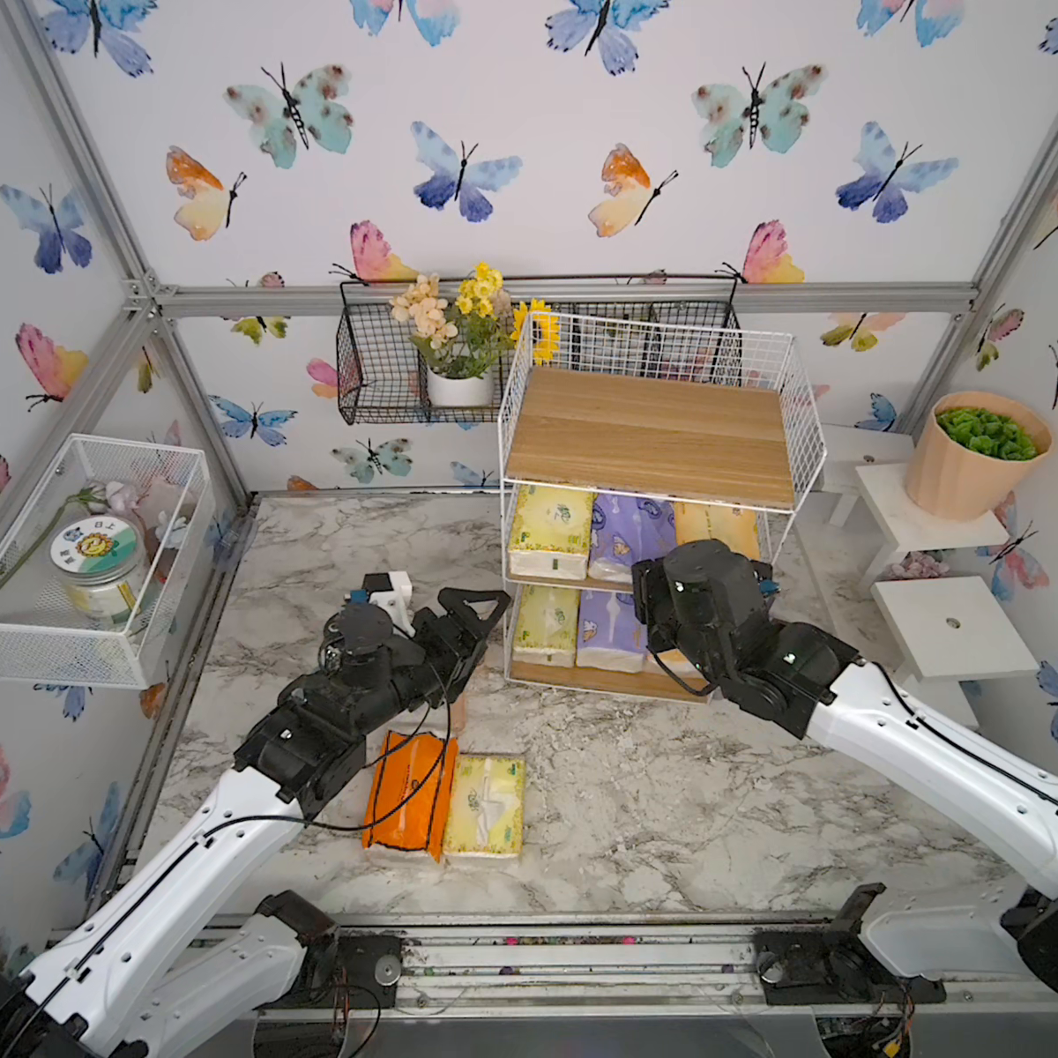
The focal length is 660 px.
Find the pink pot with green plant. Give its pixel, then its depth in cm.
(972, 453), 78.8 cm
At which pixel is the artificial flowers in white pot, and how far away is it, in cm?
(461, 353), 93.9 cm
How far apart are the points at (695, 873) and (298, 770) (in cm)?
54.3
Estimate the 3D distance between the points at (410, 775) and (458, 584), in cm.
36.5
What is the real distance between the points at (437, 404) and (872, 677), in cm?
67.2
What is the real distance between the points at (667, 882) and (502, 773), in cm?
24.2
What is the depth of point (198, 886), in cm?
45.4
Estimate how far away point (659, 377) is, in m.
0.781
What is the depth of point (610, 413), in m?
0.753
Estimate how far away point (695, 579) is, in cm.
54.5
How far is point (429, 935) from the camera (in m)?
0.782
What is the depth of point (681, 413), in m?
0.753
